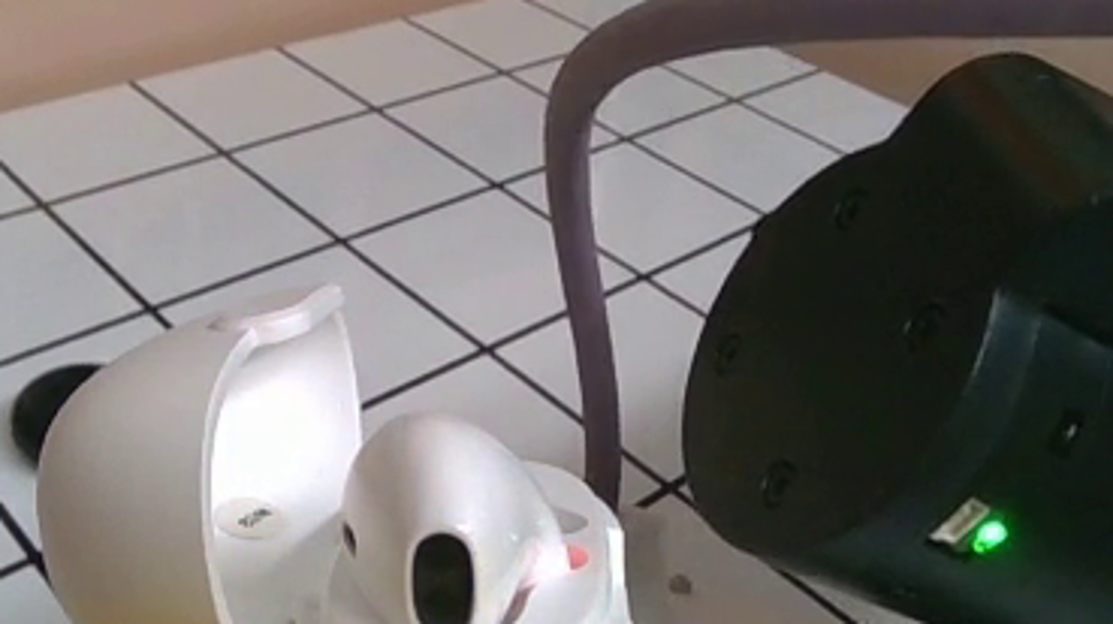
Operator: Estimate how far from the lens the seated earbud at pixel (447, 520) is. Use centimetres. A rough figure will do. Answer in a sentence.
Robot: The camera is separated from the seated earbud at pixel (447, 520) by 7 cm.
